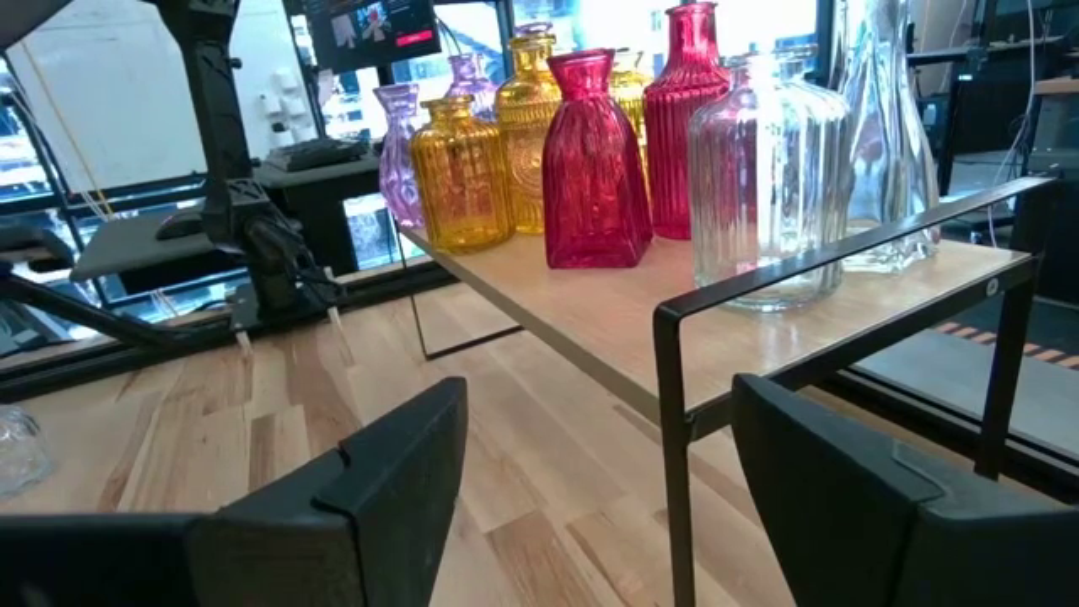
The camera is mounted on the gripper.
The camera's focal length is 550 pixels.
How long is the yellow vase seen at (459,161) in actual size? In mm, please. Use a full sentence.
Along its longest axis, the yellow vase seen at (459,161) measures 97 mm.
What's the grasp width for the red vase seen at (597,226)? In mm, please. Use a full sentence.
A gripper closing on the red vase seen at (597,226) needs an opening of about 51 mm.
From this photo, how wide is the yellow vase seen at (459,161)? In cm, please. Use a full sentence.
Side to side, the width of the yellow vase seen at (459,161) is about 5.7 cm.
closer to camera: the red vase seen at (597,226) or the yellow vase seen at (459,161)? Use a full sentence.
Weighing the red vase seen at (597,226) against the yellow vase seen at (459,161) for camera distance, the nearer is the red vase.
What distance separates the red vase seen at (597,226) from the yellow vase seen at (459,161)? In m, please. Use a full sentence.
The red vase seen at (597,226) and the yellow vase seen at (459,161) sit about 0.109 m from each other.
